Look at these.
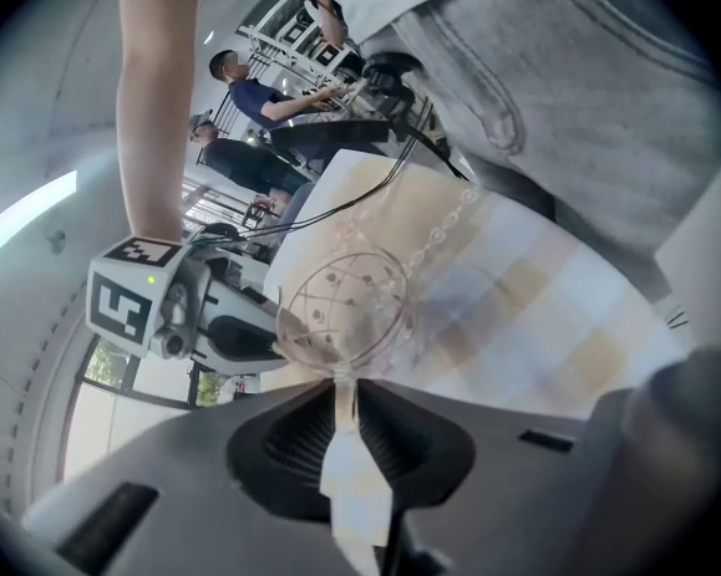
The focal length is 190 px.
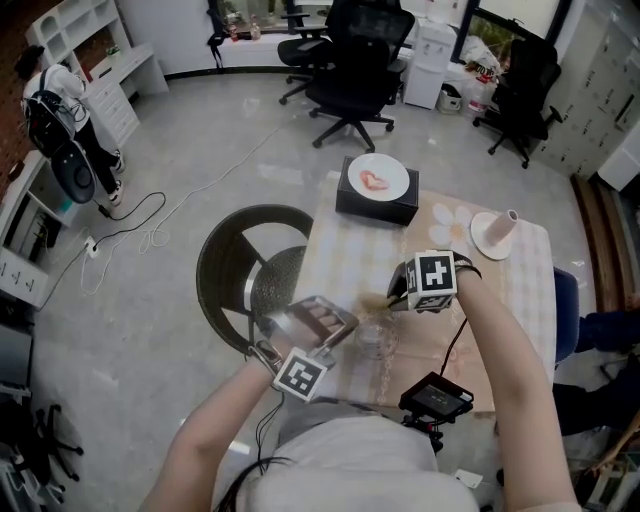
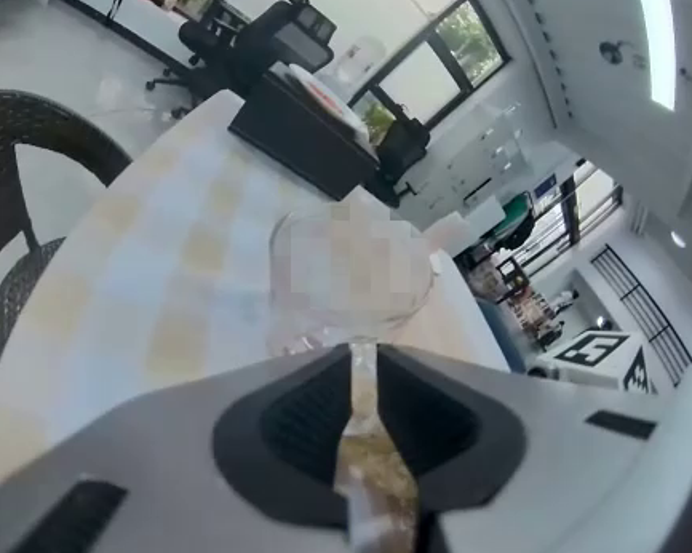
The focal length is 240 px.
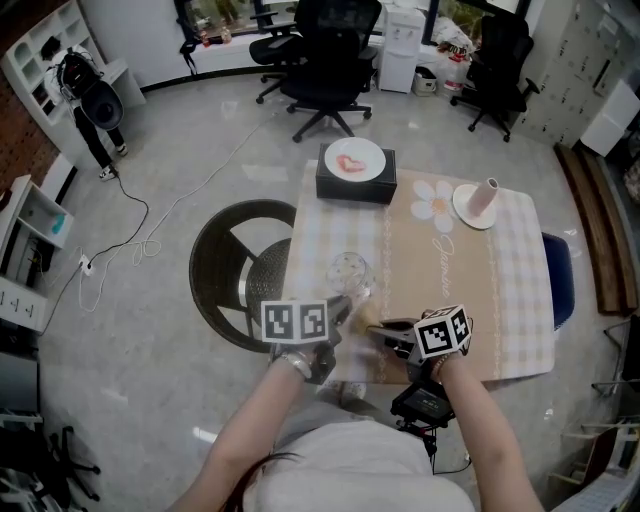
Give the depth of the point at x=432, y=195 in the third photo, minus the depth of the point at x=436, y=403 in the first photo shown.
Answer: 230.6 centimetres
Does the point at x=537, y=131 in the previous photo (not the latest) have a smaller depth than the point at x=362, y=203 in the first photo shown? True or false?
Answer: false
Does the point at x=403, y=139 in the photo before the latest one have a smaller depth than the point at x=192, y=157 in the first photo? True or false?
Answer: true
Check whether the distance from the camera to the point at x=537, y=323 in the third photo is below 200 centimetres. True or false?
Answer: false
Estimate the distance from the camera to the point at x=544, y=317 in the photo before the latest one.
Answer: 363.3 centimetres
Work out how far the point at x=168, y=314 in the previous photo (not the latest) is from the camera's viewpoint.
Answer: 13.0 centimetres
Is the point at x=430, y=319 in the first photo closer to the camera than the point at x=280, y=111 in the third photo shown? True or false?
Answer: true
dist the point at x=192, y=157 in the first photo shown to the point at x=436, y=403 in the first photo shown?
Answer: 601.0 centimetres
